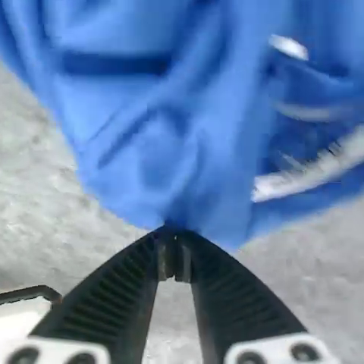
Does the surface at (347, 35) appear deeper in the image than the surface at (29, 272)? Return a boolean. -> false
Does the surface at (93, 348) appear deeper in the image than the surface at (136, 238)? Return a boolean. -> false
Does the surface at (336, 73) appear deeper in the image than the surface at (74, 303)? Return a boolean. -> true
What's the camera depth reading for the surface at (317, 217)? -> 192 mm
